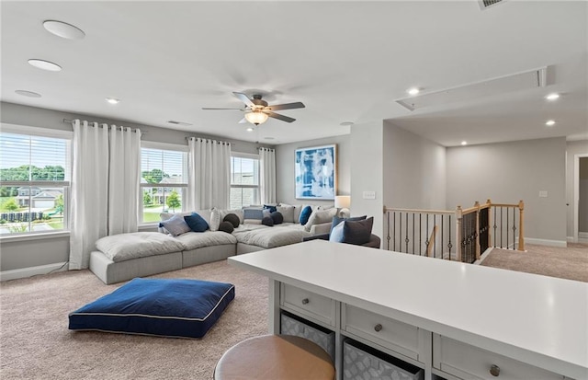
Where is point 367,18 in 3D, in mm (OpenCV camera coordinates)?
(507, -1186, 2021)

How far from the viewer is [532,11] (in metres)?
1.92

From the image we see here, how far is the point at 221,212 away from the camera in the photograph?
5.92m

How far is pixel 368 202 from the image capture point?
5.07m

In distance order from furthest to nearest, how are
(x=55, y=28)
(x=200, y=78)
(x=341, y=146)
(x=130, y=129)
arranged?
(x=341, y=146)
(x=130, y=129)
(x=200, y=78)
(x=55, y=28)

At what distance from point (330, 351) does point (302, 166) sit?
611 centimetres

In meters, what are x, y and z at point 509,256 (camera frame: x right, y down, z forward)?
(3.73, 1.15, 5.05)

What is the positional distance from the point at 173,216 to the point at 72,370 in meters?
3.43

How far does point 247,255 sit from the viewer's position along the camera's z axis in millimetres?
1715

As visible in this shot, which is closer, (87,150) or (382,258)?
(382,258)

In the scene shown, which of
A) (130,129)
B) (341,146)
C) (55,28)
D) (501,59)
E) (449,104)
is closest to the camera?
(55,28)

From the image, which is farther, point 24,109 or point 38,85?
point 24,109

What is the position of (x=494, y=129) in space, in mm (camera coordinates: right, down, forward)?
(3785, -1143, 5492)

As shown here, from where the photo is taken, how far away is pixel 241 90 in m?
3.47

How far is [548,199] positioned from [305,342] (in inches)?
302

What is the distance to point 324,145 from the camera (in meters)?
6.95

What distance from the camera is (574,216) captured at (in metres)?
6.75

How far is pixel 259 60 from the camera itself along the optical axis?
2674mm

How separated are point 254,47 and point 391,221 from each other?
147 inches

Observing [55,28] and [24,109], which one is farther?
[24,109]

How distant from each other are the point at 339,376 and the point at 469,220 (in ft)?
14.7

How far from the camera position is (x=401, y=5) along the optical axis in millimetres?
1870

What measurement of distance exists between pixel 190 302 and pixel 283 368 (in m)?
1.78
